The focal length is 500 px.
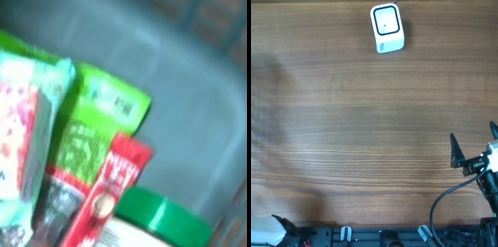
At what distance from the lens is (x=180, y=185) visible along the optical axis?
14.58 inches

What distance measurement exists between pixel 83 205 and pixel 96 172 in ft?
0.082

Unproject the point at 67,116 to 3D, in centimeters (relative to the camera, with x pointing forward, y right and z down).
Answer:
(36.7, -4.1, -0.4)

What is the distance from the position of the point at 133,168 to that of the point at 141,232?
0.167 ft

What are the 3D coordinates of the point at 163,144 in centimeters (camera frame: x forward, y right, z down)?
(37.8, 3.1, 1.6)

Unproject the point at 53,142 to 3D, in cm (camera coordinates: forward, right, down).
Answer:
(35.8, -5.0, 1.4)

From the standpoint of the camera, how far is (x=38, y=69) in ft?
1.139

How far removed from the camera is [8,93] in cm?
31.2

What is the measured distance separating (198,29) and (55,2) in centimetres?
11.6

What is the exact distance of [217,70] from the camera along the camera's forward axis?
0.396 m

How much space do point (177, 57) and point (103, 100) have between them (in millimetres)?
73

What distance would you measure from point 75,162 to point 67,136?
2.0 centimetres

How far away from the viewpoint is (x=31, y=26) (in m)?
0.398

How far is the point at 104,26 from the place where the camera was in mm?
403

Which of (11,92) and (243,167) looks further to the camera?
(243,167)

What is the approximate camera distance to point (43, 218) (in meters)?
0.336

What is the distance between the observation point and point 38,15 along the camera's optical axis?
0.401 meters

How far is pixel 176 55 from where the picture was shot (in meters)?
0.400

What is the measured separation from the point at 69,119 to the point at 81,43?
6.8cm
